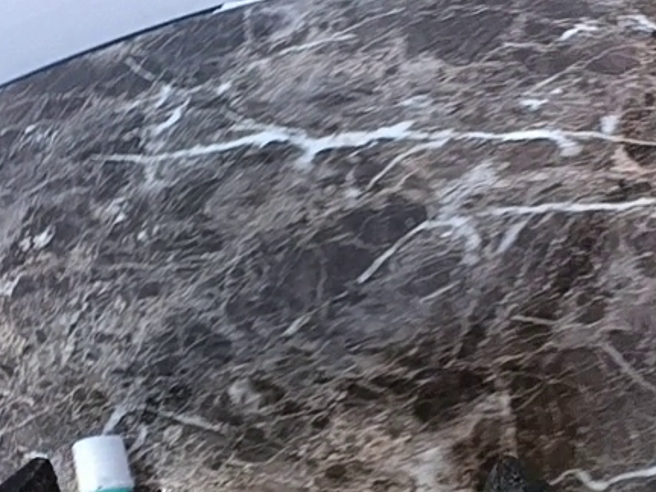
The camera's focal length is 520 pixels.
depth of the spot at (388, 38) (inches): 11.6
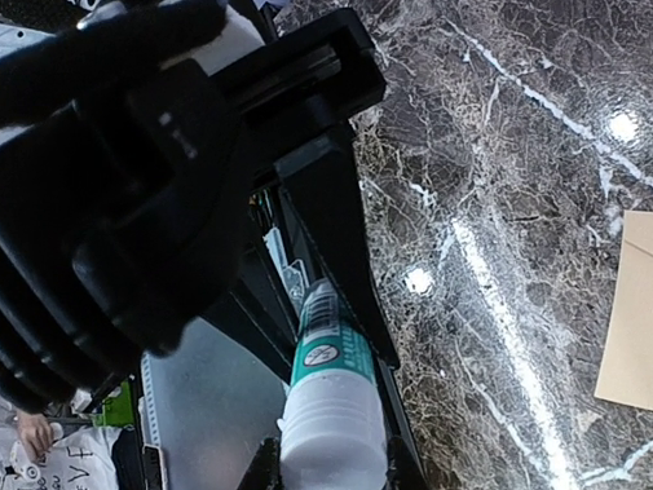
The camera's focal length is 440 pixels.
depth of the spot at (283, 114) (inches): 4.1
